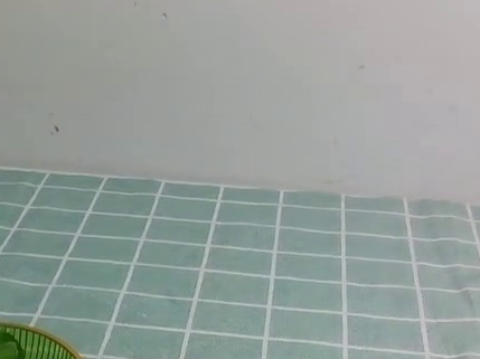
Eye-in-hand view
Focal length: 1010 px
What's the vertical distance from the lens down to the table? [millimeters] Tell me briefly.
The lens's height over the table is 324 mm.
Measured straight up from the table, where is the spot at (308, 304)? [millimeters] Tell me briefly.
Relative to the table, the height of the spot at (308, 304) is 0 mm.
